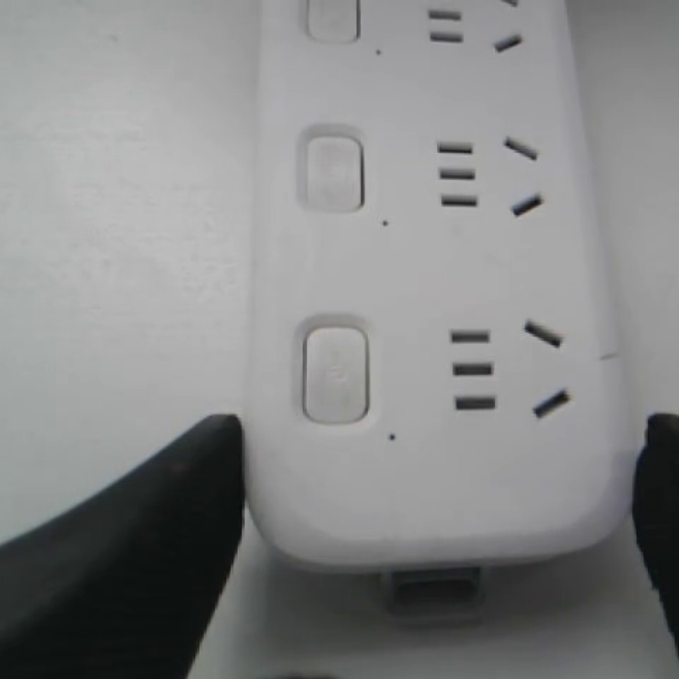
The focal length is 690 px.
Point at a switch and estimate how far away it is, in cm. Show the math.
Location: (335, 389)
Endpoints: (336, 327), (336, 423)
Apparent size = 423 - 327 = 96 px
Actual size ≈ 1.7 cm
Depth = focal length × actual size / apparent size = 690 × 1.7 / 96 = 12.2 cm
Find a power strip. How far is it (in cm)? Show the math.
Location: (436, 410)
Endpoints: (253, 285), (606, 285)
Apparent size = 606 - 253 = 353 px
Actual size ≈ 6.6 cm
Depth = focal length × actual size / apparent size = 690 × 6.6 / 353 = 12.9 cm
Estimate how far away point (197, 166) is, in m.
0.169
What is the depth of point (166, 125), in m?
0.172
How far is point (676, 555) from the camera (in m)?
0.104
